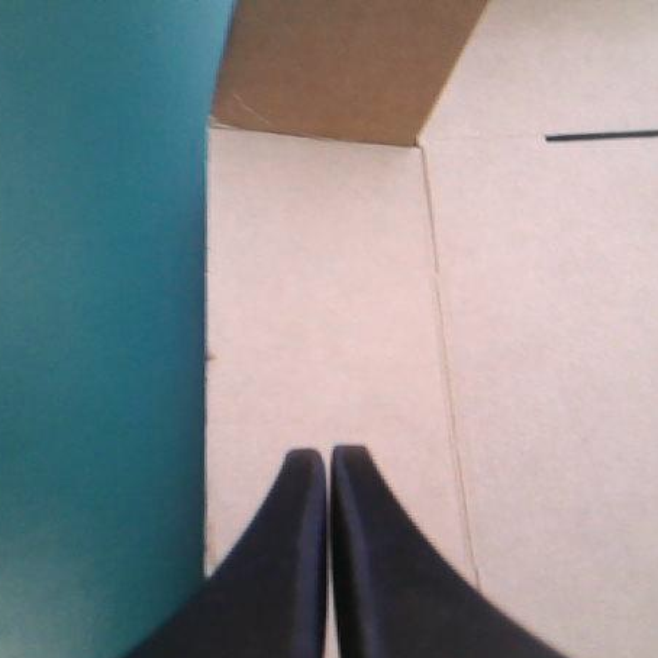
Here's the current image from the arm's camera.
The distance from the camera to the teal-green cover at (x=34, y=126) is 338 mm.
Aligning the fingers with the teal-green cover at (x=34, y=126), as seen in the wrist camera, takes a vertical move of 33 mm up.
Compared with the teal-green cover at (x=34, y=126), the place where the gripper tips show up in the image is lower.
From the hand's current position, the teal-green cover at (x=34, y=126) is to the left.
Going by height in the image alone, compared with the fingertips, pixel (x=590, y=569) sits lower.
